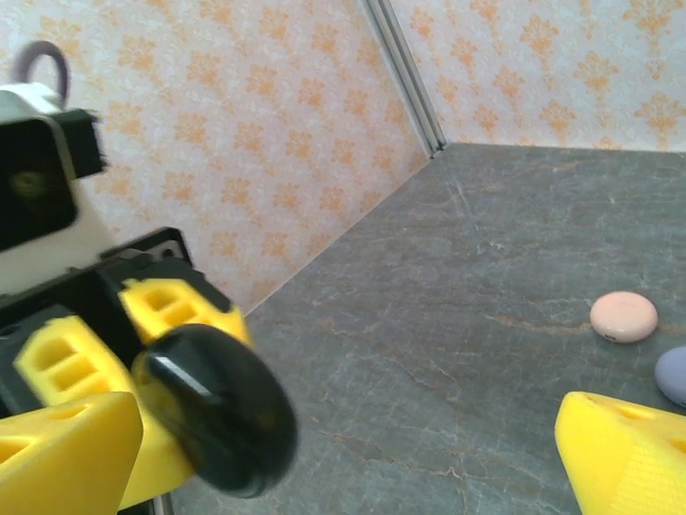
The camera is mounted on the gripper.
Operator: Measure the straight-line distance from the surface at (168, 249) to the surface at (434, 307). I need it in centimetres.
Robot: 37.1 cm
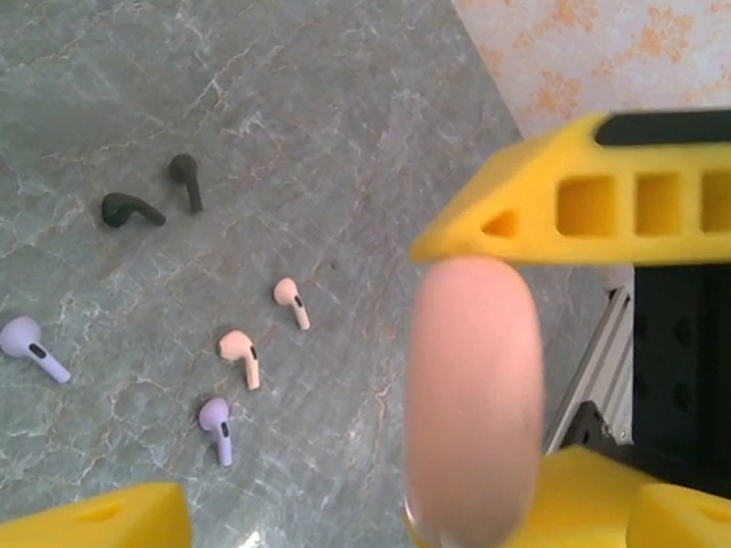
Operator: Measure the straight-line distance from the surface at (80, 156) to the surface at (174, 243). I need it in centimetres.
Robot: 6.0 cm
